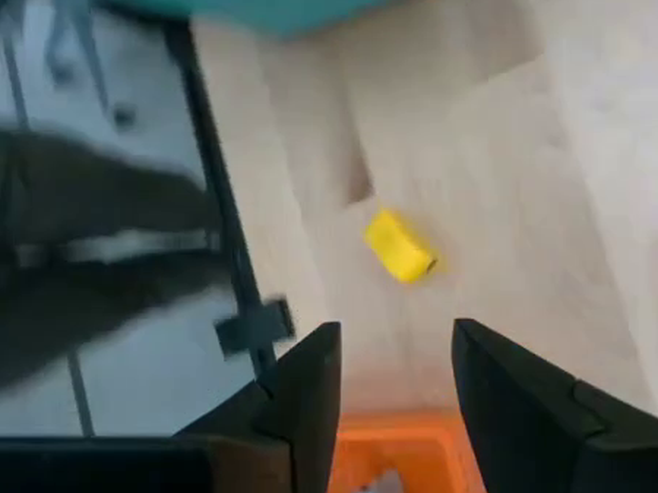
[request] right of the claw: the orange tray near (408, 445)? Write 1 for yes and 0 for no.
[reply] 1
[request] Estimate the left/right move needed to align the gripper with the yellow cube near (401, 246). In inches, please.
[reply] right 0.5 inches
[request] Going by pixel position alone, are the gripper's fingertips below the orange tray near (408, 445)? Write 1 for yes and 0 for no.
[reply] 0
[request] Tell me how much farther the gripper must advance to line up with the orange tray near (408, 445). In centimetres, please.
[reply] 10.2 centimetres
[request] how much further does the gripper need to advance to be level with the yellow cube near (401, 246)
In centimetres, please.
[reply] 11.3 centimetres
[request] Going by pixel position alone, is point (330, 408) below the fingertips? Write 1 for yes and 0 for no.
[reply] 1
